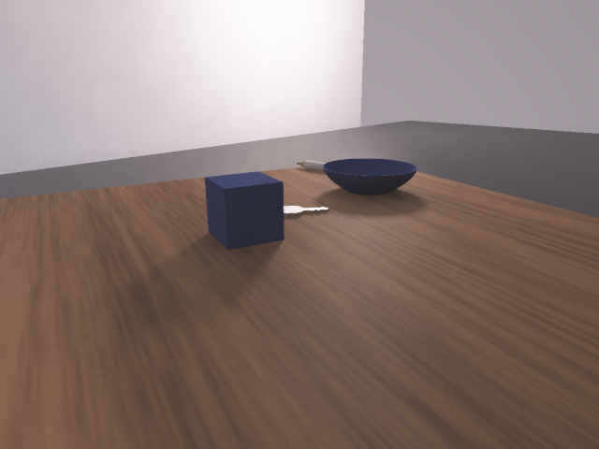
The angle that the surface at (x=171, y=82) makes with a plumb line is 0 degrees.
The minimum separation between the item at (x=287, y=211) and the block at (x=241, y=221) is 2.4 cm.
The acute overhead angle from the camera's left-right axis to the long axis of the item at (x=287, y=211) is 7 degrees.
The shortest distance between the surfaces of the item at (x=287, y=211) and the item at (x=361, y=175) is 4.4 cm.
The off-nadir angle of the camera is 72 degrees.
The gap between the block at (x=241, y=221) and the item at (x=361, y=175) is 9.7 cm.
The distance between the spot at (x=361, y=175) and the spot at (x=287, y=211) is 7.8 cm.
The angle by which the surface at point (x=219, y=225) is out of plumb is 0 degrees.
